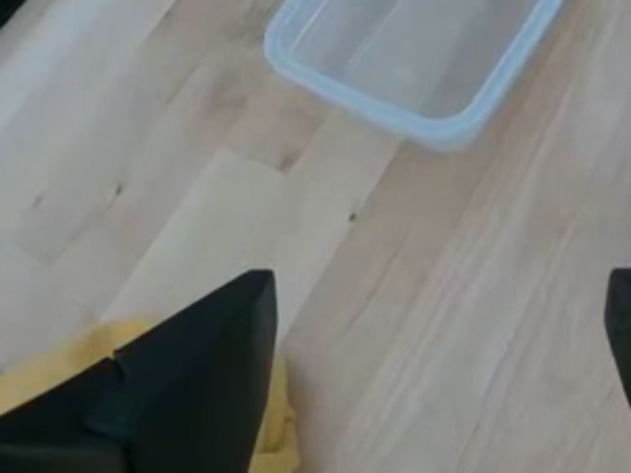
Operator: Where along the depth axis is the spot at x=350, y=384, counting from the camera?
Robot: About 305 mm
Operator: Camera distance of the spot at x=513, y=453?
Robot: About 273 mm
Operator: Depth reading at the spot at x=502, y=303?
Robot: About 297 mm
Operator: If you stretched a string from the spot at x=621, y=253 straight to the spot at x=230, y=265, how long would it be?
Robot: About 187 mm
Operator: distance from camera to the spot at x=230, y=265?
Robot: About 347 mm
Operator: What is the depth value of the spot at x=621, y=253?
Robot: About 288 mm
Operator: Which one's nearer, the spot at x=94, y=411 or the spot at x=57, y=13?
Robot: The spot at x=94, y=411
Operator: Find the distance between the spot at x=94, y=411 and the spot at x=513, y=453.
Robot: About 241 mm
